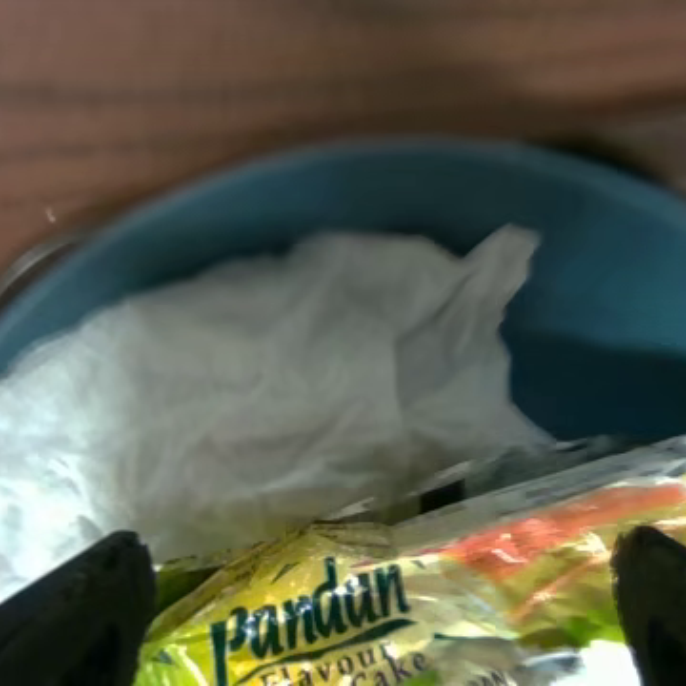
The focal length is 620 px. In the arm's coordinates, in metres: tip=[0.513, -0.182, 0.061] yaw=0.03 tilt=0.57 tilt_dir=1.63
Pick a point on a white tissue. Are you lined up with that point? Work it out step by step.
White tissue: at (273, 389)
Going straight down, the gripper lands at: (375, 532)
Offset right in the picture ~ -0.020 m
Offset up in the picture ~ 0.028 m
Picture right, in the arm's axes = (cos(yaw), sin(yaw)) = (cos(0.03), sin(0.03)) = (1.000, 0.030)
Picture up, in the arm's axes = (-sin(yaw), cos(yaw)) = (-0.030, 1.000)
Move = offset right * picture right + offset up * picture up = -0.020 * (1.000, 0.030) + 0.028 * (-0.030, 1.000) = (-0.021, 0.027) m
Target = tip + move = (0.513, -0.182) + (-0.021, 0.027) = (0.492, -0.155) m
Length of the move = sqrt((-0.021)**2 + 0.027**2) = 0.034 m
Lined up (within 0.02 m)? 0.034 >= 0.02, so no
